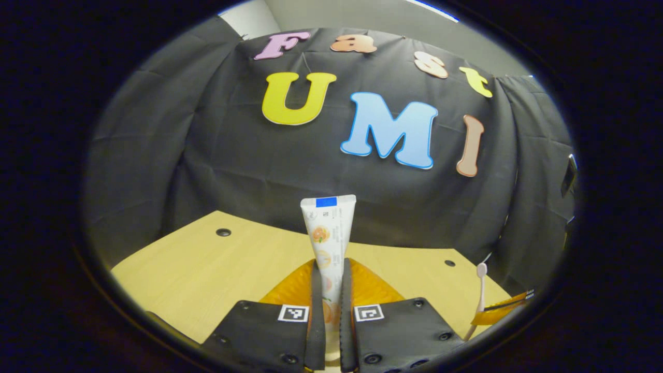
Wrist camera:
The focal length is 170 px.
How far are the point at [275, 273] and the toothpaste @ [329, 244] from each other? (Unit: cm)
37.1 centimetres
What's the distance from my viewpoint to the point at [380, 241]? (Unit: cm)
68.4 centimetres
Give a pixel on the desktop, and its distance along the optical axis in cm.
[207, 269], 29.0 centimetres
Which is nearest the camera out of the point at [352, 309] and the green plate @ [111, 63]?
not in frame
If you stretched a string from the point at [323, 136] straight to the point at [364, 276], how long would it be? (Unit: cm)
63.6 centimetres
